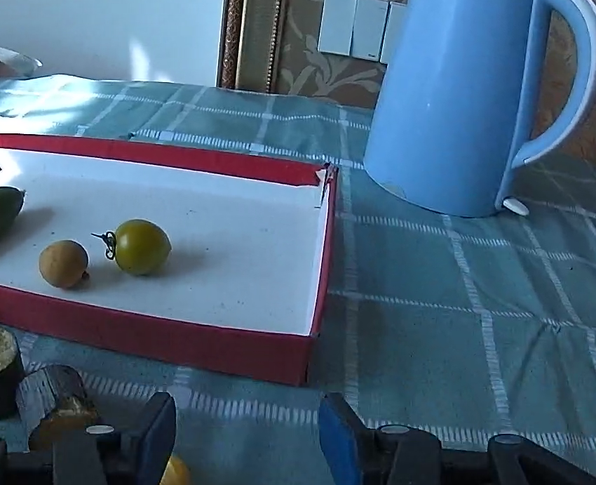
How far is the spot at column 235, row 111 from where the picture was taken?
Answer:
The camera is 0.598 m from the spot at column 235, row 111.
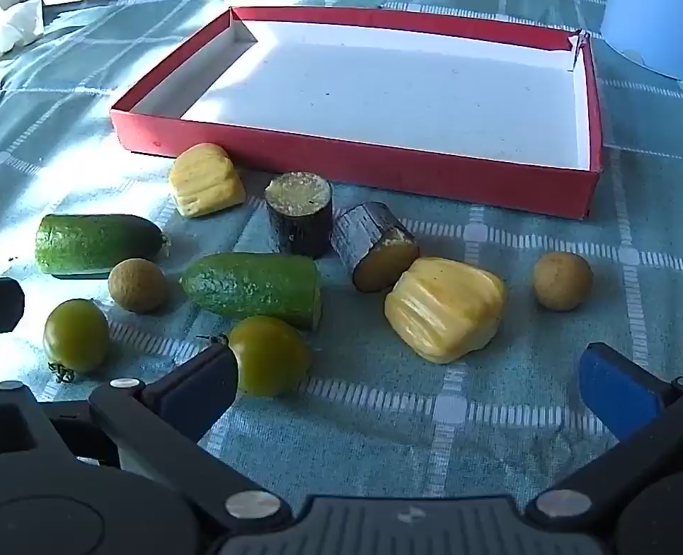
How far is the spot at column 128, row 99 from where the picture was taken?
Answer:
The camera is 0.341 m from the spot at column 128, row 99.
